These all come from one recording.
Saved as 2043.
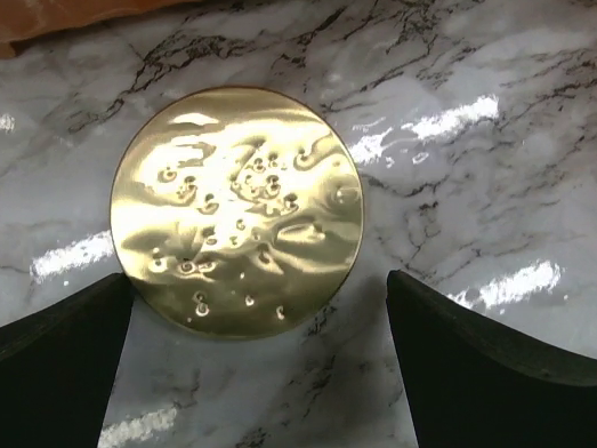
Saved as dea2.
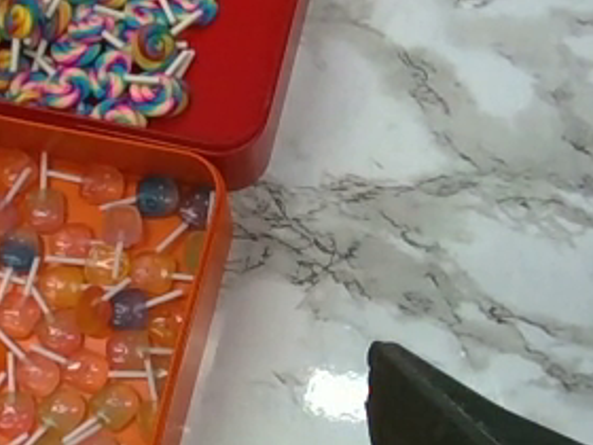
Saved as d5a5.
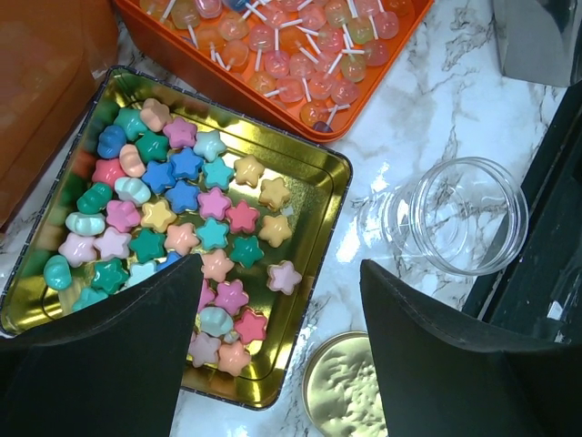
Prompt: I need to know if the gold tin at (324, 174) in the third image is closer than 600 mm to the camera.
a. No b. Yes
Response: b. Yes

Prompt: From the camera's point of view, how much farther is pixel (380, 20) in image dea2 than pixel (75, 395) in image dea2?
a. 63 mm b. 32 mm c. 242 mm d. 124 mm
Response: a. 63 mm

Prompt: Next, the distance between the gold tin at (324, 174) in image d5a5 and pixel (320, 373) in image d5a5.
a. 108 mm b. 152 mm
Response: b. 152 mm

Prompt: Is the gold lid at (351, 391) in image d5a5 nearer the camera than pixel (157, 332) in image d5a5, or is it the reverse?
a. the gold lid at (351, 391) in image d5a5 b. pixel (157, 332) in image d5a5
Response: b. pixel (157, 332) in image d5a5

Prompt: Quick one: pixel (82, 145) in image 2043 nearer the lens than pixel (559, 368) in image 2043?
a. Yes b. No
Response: b. No

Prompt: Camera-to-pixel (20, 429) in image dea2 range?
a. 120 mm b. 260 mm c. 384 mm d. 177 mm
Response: c. 384 mm

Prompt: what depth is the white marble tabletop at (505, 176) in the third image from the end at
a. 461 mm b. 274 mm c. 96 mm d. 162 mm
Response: d. 162 mm

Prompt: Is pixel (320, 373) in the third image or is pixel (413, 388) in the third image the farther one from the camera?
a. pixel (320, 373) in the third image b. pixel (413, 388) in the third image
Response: a. pixel (320, 373) in the third image

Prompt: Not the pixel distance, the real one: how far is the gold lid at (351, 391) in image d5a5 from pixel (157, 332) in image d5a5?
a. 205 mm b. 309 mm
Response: a. 205 mm

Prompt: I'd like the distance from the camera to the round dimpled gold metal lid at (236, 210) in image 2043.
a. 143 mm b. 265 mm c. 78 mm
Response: a. 143 mm

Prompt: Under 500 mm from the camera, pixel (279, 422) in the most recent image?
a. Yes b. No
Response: a. Yes

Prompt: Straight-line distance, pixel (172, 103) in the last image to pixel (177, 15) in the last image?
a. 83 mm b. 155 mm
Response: a. 83 mm

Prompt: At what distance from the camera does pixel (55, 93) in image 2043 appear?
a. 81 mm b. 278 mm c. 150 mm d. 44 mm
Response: c. 150 mm

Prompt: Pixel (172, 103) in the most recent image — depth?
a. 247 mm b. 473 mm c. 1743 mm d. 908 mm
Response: a. 247 mm

